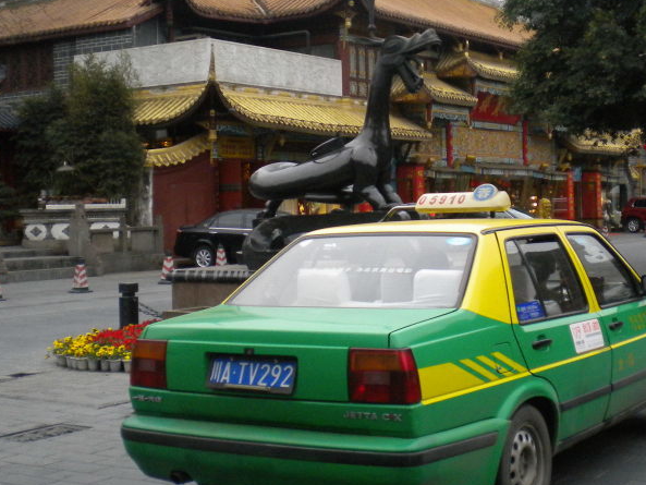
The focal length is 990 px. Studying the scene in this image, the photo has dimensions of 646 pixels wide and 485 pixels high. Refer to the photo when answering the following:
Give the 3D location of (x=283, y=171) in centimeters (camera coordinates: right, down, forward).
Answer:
(-51, -92, 1294)

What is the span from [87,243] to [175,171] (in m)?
4.62

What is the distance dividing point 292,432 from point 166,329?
33.5 inches

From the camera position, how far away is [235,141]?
2812cm

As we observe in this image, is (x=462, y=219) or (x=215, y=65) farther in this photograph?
(x=215, y=65)

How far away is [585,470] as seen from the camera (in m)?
5.56

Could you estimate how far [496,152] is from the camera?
38.0 m

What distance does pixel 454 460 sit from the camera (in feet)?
13.2

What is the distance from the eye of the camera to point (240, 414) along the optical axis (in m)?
4.30

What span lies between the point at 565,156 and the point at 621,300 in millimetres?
37654

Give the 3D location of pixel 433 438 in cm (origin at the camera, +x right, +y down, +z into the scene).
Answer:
(44, 78, 397)

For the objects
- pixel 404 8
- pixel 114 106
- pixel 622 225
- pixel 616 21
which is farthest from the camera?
pixel 622 225

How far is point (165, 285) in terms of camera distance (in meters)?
20.1

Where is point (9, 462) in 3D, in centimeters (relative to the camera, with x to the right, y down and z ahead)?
(-193, 136, 635)

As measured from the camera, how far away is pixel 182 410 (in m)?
4.48

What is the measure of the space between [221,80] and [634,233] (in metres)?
21.6

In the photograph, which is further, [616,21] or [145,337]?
[616,21]

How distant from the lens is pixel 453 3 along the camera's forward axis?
39272mm

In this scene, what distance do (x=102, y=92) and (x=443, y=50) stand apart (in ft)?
49.3

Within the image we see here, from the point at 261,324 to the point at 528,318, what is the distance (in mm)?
1295

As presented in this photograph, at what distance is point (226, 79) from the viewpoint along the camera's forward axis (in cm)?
2745

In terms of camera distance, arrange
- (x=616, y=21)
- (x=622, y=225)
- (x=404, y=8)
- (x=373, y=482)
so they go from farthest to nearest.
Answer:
(x=622, y=225)
(x=404, y=8)
(x=616, y=21)
(x=373, y=482)

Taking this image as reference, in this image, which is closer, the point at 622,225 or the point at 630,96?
the point at 630,96
